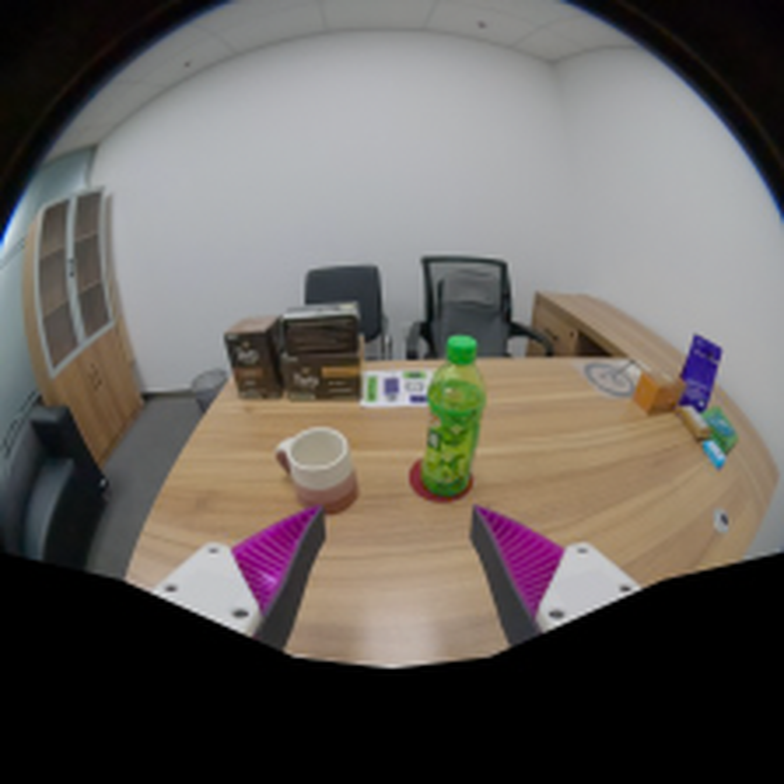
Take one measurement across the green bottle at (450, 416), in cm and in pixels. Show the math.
Physical span ≈ 5.3 cm
Edges: (431, 414), (480, 421)
Span in the image = √((480 - 431)² + (421 - 414)²) = 49 px
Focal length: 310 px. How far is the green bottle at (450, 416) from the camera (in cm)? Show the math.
Depth = focal length × physical span / span in the image = 310 × 5.3 / 49 = 33.5 cm
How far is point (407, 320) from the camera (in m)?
1.824
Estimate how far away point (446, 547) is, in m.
0.316
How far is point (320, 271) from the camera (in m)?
1.405
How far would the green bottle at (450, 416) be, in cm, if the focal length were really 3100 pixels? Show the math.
Depth = focal length × physical span / span in the image = 3100 × 5.3 / 49 = 335.3 cm
